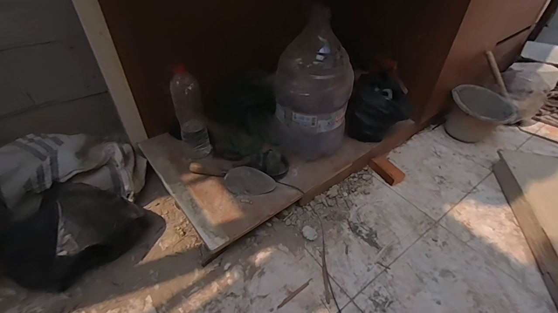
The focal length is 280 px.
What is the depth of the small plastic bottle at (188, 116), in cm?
92.1
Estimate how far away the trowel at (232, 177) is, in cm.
85.9
